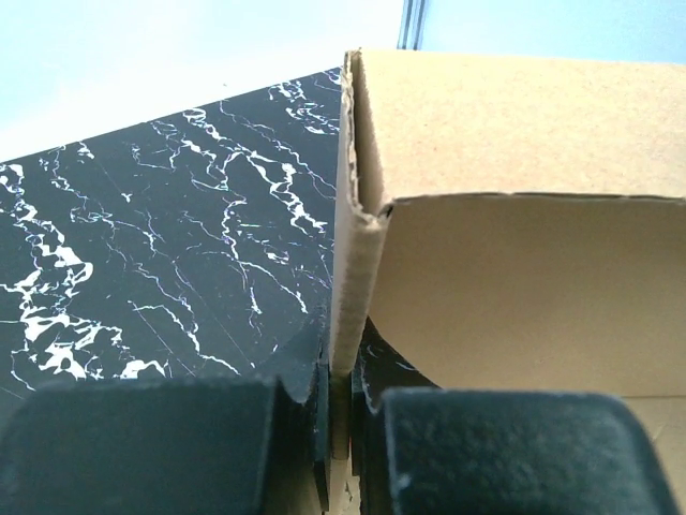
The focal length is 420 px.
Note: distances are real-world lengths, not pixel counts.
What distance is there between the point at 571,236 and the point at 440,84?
0.088m

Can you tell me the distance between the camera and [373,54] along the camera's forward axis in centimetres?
9.6

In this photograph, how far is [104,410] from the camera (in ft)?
0.110

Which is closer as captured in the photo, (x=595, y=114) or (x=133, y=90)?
(x=595, y=114)

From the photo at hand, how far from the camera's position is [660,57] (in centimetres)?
49.4

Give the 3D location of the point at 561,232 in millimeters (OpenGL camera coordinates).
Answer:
(75, 10, -144)

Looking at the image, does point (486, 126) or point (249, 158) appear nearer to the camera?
point (486, 126)

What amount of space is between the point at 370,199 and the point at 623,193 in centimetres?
4.1

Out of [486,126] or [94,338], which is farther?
[94,338]

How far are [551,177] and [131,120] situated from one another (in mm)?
538

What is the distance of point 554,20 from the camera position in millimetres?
562

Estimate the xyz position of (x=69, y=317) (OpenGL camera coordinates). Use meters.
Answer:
(-0.198, -0.040, -0.297)

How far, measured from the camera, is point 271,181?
42.4cm

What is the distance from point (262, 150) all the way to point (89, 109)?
208 millimetres

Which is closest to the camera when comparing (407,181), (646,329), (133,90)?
(407,181)

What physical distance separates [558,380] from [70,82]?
0.534 m

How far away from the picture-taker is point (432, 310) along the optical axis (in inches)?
6.49

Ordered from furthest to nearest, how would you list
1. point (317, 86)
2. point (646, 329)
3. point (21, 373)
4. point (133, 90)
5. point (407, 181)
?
point (317, 86) → point (133, 90) → point (21, 373) → point (646, 329) → point (407, 181)

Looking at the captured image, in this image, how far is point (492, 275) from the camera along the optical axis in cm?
15.5

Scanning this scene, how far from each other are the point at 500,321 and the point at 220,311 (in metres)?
0.207

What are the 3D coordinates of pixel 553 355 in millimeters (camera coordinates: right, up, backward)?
(94, -42, -186)

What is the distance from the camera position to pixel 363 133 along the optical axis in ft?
0.261

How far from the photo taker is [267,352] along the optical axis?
28.6 centimetres
